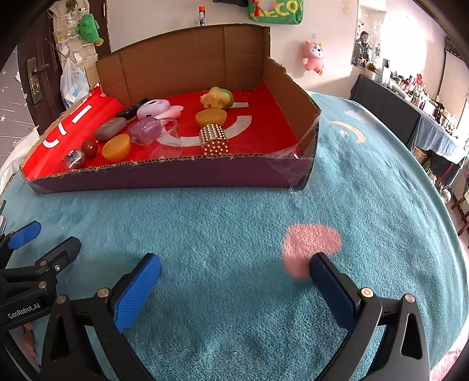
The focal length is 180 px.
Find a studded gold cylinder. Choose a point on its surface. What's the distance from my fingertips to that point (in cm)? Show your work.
Where the fingertips would meet: at (236, 252), depth ≈ 12.9 cm
Studded gold cylinder: at (214, 142), depth ≈ 14.8 cm
Ahead = object depth - fingertip depth = 14.8 - 12.9 = 1.9 cm
Right of the fingertips ≈ -1.9 cm
Down from the fingertips ≈ -8.9 cm
Total distance = sqrt(ahead^2 + right^2 + down^2) = sqrt(1.9^2 + (-1.9)^2 + (-8.9)^2) = 9.3 cm
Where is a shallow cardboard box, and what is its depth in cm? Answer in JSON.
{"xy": [191, 60], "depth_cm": 24.3}
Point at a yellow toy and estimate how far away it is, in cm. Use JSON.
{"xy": [217, 98], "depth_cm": 20.8}
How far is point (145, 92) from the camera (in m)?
0.28
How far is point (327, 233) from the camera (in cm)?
11.9
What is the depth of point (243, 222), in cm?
12.7
